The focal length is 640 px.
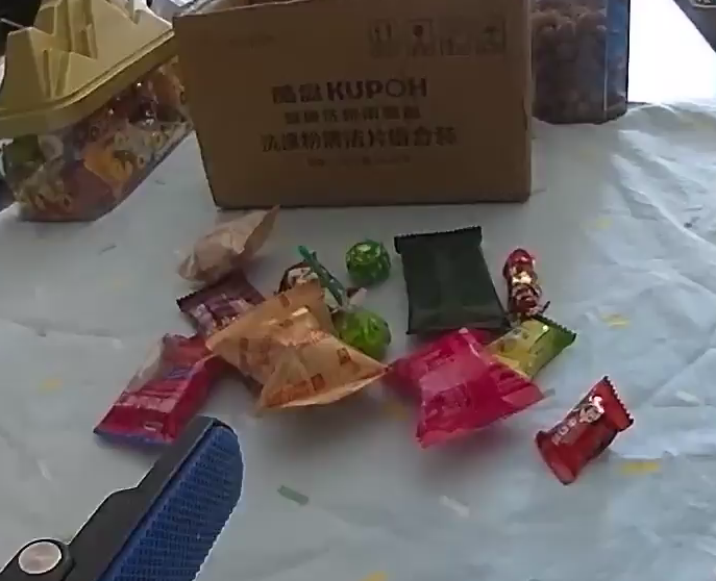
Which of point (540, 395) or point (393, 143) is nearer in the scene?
point (540, 395)

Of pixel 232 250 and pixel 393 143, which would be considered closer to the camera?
pixel 232 250

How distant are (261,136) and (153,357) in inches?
6.62

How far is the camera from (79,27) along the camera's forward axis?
47.9 cm

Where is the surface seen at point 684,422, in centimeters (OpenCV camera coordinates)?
(13.9, 6.1, 25.0)

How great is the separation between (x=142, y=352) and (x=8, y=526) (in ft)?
0.427

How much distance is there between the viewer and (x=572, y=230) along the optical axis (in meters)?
0.380

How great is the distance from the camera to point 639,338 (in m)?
0.297

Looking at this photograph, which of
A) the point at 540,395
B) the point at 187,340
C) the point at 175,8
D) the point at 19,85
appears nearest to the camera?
the point at 540,395

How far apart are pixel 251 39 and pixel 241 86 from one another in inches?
1.37

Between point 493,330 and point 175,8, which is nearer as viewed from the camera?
point 493,330

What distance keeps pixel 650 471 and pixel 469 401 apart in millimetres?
80

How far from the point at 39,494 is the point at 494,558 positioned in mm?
218

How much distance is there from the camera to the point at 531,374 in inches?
11.28

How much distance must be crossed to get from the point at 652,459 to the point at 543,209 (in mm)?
207

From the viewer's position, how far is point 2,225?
523 mm

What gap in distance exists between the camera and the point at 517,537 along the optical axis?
0.228 metres

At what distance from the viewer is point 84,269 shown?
1.448ft

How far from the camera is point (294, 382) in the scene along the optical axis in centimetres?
27.7

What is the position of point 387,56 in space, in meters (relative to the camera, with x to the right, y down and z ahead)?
(0.014, -0.139, 0.368)

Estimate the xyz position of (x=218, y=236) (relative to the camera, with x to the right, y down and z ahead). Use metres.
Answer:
(-0.086, -0.031, 0.385)

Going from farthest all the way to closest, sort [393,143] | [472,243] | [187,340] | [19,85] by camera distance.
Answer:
[19,85] → [393,143] → [472,243] → [187,340]

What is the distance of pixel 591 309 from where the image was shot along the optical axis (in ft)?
1.051
